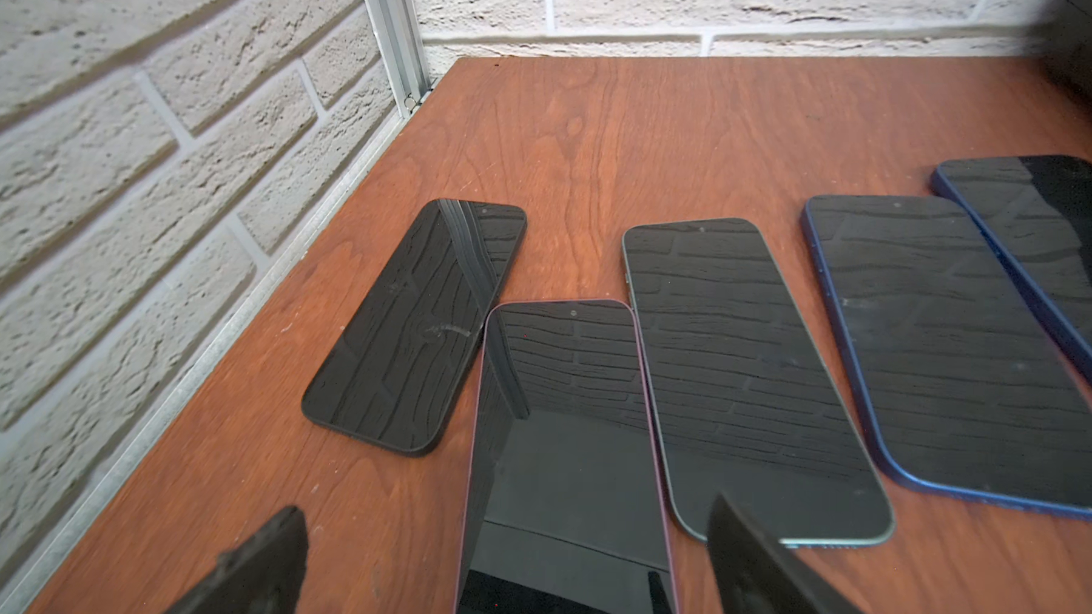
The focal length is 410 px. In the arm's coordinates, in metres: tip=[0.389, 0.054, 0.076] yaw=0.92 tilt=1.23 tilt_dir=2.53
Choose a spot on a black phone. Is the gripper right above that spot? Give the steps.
Black phone: at (417, 326)
Spot straight below the gripper: (532, 573)
Offset right in the picture ≈ -0.057 m
Offset up in the picture ≈ 0.105 m
Picture right, in the arm's axes = (cos(yaw), sin(yaw)) = (cos(0.92), sin(0.92)) = (0.606, 0.796)
Picture up, in the arm's axes = (-sin(yaw), cos(yaw)) = (-0.796, 0.606)
Move = offset right × picture right + offset up × picture up = -0.057 × (0.606, 0.796) + 0.105 × (-0.796, 0.606) = (-0.118, 0.018) m
Goal = tip + move = (0.389, 0.054) + (-0.118, 0.018) = (0.271, 0.072) m
Length of the move = √((-0.118)² + 0.018²) = 0.119 m
Lined up (within 0.02 m)? 0.119 ≥ 0.02, so no
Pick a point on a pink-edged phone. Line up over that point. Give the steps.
Pink-edged phone: at (567, 446)
Spot straight below the gripper: (532, 573)
Offset right in the picture ≈ 0.016 m
Offset up in the picture ≈ 0.040 m
Picture right, in the arm's axes = (cos(yaw), sin(yaw)) = (cos(0.92), sin(0.92)) = (0.606, 0.796)
Picture up, in the arm's axes = (-sin(yaw), cos(yaw)) = (-0.796, 0.606)
Move = offset right × picture right + offset up × picture up = 0.016 × (0.606, 0.796) + 0.040 × (-0.796, 0.606) = (-0.022, 0.037) m
Goal = tip + move = (0.389, 0.054) + (-0.022, 0.037) = (0.367, 0.091) m
Length of the move = √((-0.022)² + 0.037²) = 0.043 m
Lined up before moving (within 0.02 m)? 0.043 ≥ 0.02, so no
